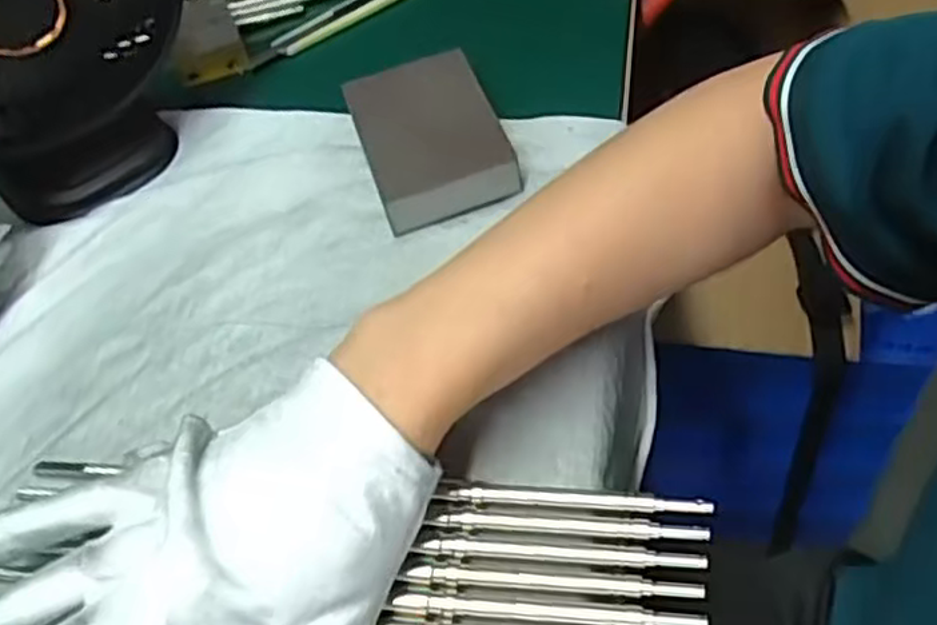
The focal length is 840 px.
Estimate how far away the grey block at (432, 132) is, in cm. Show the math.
Edges: (404, 63), (458, 216)
True span: about 8.5 cm
Apparent span = sqrt((458 - 404)^2 + (216 - 63)^2) = 162 px
Distance from the camera = focal length * true span / apparent span = 840 * 8.5 / 162 = 44.1 cm
